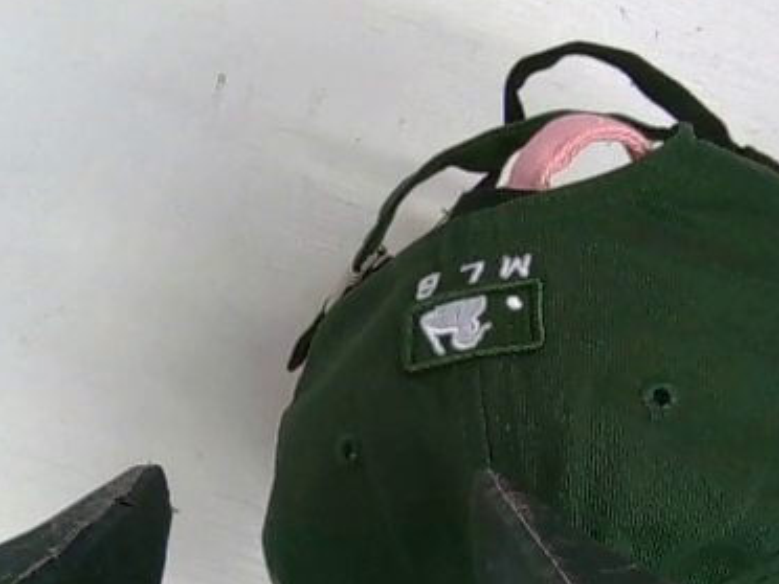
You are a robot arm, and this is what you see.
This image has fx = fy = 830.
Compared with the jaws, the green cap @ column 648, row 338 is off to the right.
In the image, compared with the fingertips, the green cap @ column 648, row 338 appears higher.
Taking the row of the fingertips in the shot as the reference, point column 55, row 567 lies below it.
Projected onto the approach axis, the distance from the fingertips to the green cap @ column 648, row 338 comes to 32mm.
